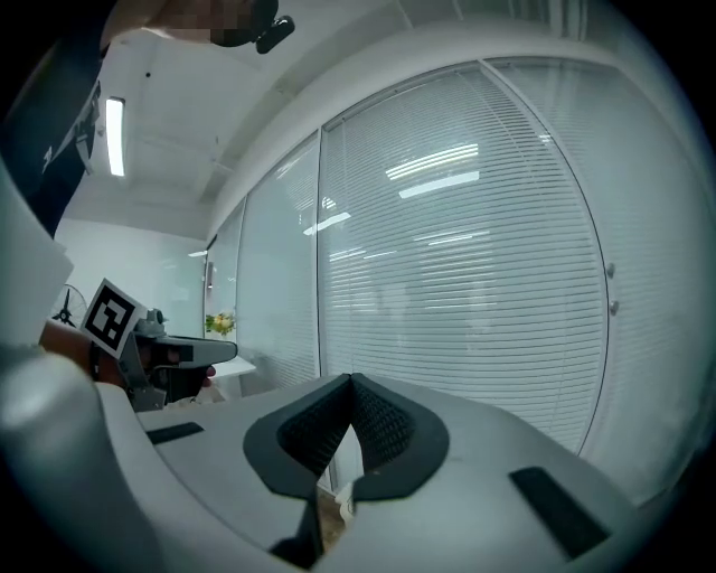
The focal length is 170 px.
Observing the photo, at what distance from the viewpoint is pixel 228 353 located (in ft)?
0.594

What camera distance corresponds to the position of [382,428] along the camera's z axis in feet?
0.219

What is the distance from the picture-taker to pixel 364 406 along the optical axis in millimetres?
83
